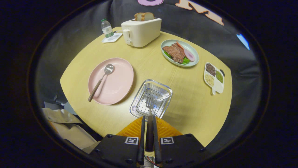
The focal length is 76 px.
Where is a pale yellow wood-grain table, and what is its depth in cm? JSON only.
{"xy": [191, 103], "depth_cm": 26.8}
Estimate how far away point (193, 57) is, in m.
0.32
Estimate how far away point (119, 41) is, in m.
0.36
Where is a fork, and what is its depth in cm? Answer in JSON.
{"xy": [149, 103], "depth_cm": 25.7}
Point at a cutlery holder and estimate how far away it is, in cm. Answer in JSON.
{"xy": [160, 92], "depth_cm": 26.4}
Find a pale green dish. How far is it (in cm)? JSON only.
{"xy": [193, 52], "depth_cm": 32.9}
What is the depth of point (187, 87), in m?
0.29
